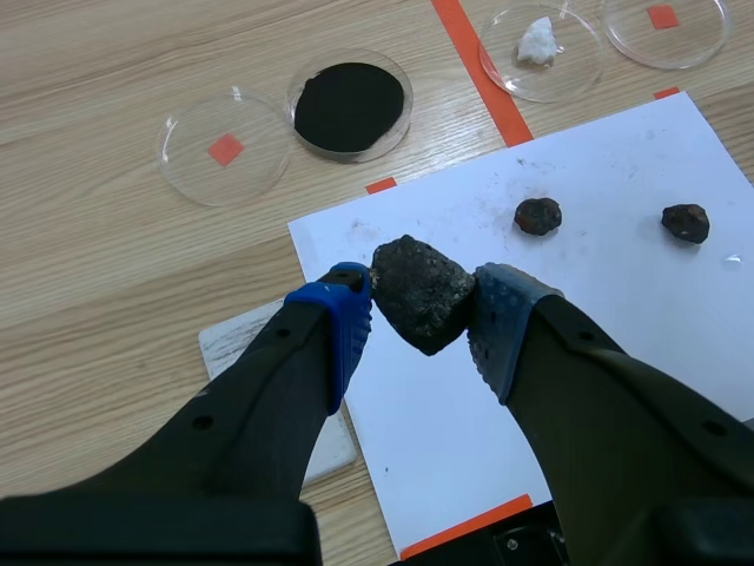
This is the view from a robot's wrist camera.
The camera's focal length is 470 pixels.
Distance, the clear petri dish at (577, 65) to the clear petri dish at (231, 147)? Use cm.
Close to 25.9cm.
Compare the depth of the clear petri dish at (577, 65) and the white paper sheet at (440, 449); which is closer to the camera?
The nearer one is the white paper sheet.
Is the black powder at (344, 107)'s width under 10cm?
Yes.
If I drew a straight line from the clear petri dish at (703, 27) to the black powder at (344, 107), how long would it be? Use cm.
It comes to 28.0cm.
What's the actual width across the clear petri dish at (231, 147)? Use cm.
Around 9.1cm across.
